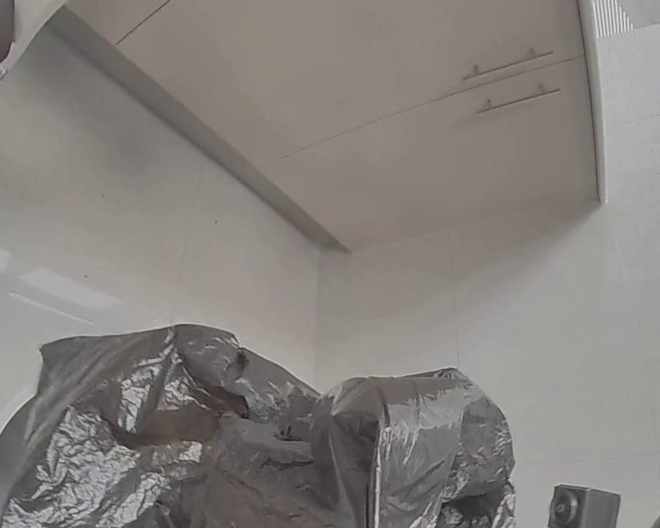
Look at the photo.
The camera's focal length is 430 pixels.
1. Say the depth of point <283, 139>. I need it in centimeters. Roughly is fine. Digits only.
85
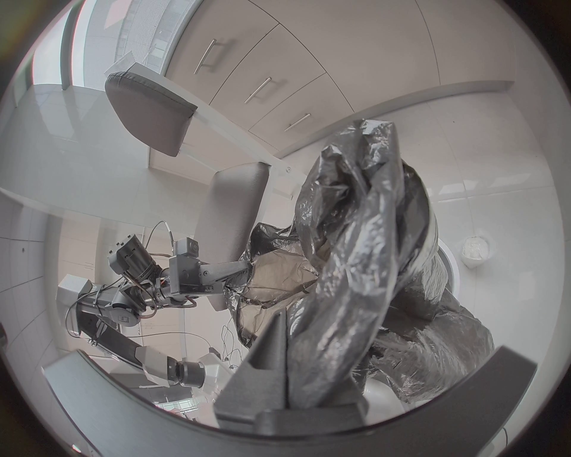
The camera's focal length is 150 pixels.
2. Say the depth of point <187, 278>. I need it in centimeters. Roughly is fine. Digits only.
17
